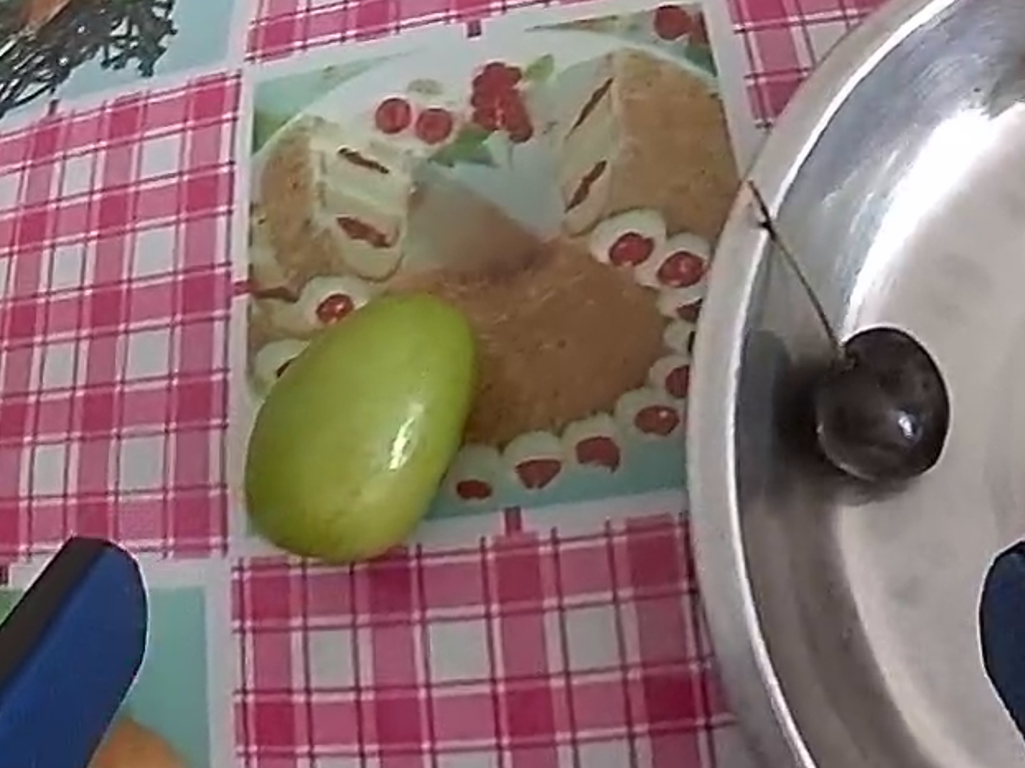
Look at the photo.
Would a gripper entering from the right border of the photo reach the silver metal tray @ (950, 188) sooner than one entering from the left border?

Yes

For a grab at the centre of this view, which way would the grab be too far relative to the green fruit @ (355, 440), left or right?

Right

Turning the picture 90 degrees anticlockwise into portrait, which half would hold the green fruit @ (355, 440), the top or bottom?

Bottom

